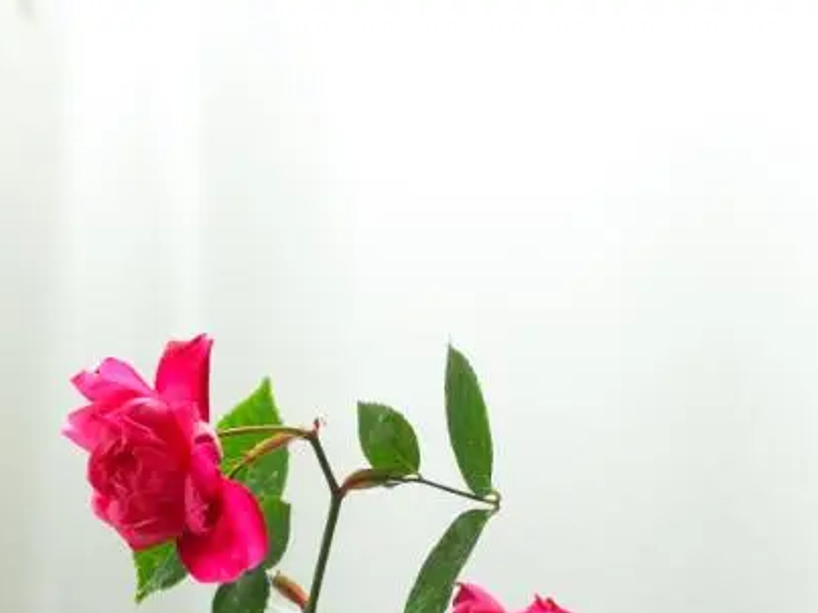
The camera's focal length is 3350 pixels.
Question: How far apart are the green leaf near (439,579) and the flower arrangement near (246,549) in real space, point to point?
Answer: approximately 3.2 in

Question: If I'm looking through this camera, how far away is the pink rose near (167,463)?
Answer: approximately 39.9 in

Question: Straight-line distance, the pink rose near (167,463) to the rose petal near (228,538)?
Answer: approximately 1.2 in

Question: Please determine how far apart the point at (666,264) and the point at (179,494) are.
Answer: approximately 19.2 in

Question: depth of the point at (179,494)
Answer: approximately 40.0 in

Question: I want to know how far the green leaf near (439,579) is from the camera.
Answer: approximately 42.3 in

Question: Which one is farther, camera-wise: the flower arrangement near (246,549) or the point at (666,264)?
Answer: the point at (666,264)

